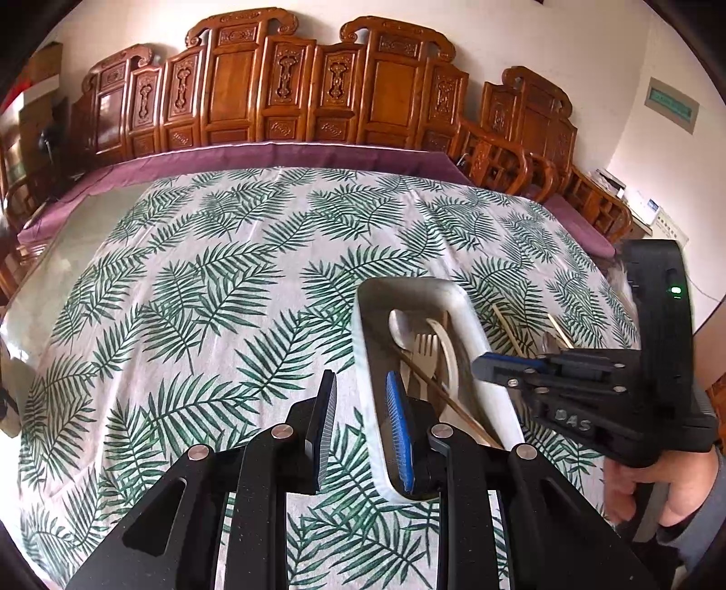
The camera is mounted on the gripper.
How far does point <564, 429> lie from the point of view of this shot? Give it in millimeters. Number only.
=> 101
Between point <564, 429> and point <430, 409>, what's the distance? Give it in millimeters. Number only.
=> 75
camera to point <330, 89> distance pls
Give it in millimeters. Number only.
=> 897
In terms of distance to the camera, which is greater: point <449, 124> or point <430, 409>?
=> point <449, 124>
Report the depth value at point <351, 421>. Give it in millimeters. Number only.
=> 234
Tell me which of point <360, 220> and point <267, 149> is more distant from the lens.
=> point <267, 149>
